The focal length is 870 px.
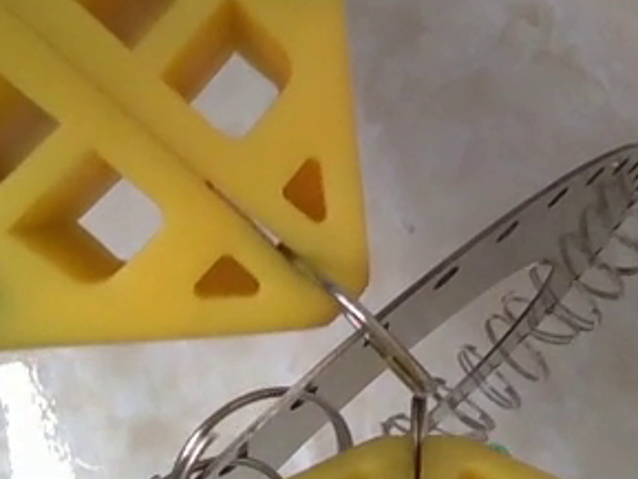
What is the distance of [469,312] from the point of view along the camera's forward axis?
309 mm

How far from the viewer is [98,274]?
85 mm

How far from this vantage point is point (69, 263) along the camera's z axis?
0.277ft

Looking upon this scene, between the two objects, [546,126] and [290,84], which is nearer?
[290,84]

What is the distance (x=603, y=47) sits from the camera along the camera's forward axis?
34.5cm

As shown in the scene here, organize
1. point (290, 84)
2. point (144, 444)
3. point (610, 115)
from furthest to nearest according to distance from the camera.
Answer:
point (610, 115) > point (144, 444) > point (290, 84)

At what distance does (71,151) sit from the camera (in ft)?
0.258

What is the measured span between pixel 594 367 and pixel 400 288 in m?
0.073

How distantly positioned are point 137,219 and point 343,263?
0.843ft

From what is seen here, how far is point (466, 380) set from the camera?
29.2cm

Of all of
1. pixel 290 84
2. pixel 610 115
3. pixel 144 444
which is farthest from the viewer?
pixel 610 115

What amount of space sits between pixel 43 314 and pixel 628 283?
26.2 cm

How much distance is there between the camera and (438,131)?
338 mm

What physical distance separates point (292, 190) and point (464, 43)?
0.282 meters

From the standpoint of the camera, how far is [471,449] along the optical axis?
0.087m

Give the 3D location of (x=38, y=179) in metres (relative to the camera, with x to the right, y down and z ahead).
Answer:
(-0.024, -0.005, 0.078)

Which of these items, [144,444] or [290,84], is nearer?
[290,84]

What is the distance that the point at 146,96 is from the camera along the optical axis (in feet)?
0.260

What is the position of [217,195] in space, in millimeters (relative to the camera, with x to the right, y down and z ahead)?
(-9, -4, 84)

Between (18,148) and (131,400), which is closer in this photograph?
(18,148)

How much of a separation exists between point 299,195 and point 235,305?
13 mm

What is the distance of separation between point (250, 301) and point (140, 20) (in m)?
0.030

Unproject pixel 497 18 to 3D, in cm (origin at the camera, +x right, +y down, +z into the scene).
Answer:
(7.6, -9.3, 35.6)
